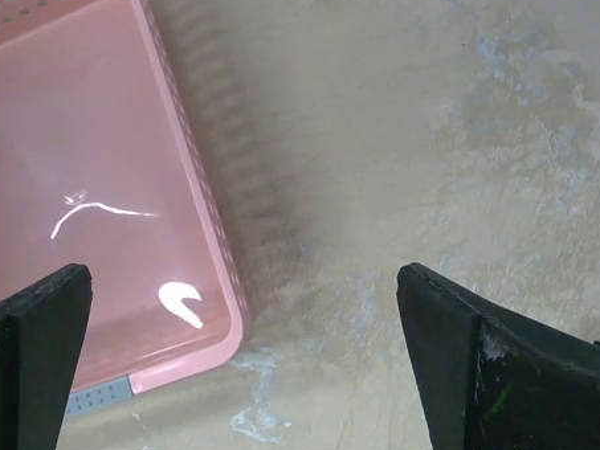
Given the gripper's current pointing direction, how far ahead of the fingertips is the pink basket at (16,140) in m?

0.211

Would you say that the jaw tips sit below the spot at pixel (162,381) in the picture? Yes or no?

No

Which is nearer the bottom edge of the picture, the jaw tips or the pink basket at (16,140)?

The jaw tips

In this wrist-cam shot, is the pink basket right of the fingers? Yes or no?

No

